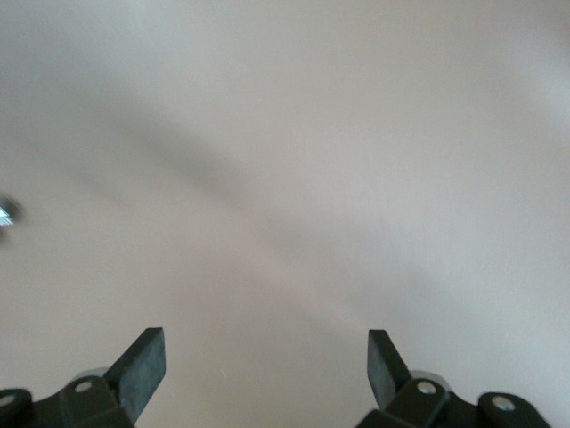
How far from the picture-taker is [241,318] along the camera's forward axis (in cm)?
34.8

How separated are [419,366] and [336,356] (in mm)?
95

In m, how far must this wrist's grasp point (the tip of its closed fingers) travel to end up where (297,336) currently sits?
0.203

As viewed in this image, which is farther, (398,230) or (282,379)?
(282,379)

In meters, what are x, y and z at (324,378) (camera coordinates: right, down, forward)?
(0.040, 0.173, 0.371)

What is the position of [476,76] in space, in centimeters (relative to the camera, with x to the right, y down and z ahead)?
(17.0, -12.7, 30.8)

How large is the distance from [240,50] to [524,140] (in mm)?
275

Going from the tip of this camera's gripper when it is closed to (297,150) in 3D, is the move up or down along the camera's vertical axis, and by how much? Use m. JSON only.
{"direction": "up", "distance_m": 0.123}

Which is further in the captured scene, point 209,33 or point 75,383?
point 209,33

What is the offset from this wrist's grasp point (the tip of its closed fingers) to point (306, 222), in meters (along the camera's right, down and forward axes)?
(0.028, -0.058, 0.165)

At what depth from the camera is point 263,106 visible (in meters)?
0.301

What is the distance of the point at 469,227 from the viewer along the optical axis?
342mm

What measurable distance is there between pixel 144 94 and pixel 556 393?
54.4cm

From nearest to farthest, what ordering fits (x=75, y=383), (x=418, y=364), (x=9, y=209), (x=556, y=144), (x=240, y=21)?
(x=75, y=383)
(x=240, y=21)
(x=9, y=209)
(x=556, y=144)
(x=418, y=364)

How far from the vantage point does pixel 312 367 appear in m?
0.367

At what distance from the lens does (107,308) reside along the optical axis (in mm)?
334

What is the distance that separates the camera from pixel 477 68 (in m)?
0.306

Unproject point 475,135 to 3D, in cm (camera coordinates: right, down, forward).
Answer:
(17.5, -7.7, 32.1)

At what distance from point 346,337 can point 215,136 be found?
24.0 cm

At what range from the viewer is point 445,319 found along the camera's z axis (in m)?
0.365

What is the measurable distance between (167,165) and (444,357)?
13.81 inches

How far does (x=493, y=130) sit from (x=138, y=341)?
0.339 m

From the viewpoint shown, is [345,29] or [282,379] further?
[282,379]

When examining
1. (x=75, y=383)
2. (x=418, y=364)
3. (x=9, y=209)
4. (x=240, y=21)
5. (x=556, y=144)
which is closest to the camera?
(x=75, y=383)

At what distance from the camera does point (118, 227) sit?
1.039ft

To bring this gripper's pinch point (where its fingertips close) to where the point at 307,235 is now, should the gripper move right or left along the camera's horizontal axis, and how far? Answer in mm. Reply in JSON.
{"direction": "right", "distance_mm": 29}

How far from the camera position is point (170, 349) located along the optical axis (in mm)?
350
